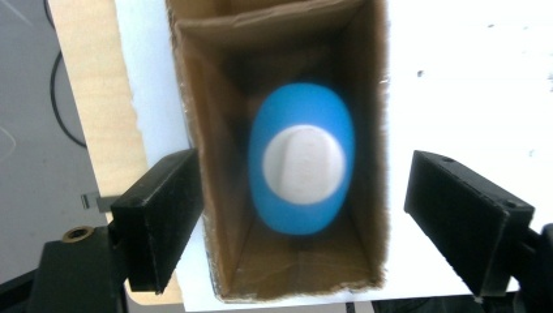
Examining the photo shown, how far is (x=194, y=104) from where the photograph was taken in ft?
0.456

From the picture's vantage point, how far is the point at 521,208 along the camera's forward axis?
6.4 centimetres

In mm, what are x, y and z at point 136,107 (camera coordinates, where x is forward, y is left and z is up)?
(298, 147, 51)

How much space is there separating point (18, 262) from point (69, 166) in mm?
422

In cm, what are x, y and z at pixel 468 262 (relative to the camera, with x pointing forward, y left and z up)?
(7.6, -5.2, -2.9)

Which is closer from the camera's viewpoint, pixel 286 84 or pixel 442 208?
pixel 442 208

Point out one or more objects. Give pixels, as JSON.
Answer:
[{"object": "white cap", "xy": [300, 167]}]

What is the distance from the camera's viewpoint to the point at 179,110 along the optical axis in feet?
0.981

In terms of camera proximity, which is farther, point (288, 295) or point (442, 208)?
point (288, 295)

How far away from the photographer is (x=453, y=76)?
0.917 feet

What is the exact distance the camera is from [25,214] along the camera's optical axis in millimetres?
940

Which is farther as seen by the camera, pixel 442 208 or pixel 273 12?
pixel 273 12

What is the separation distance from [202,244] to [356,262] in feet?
0.720

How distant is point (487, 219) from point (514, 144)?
295mm

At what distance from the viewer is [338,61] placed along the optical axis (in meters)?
0.242

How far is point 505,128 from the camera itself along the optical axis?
286mm

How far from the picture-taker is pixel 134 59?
11.42 inches

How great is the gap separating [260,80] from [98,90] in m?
0.180
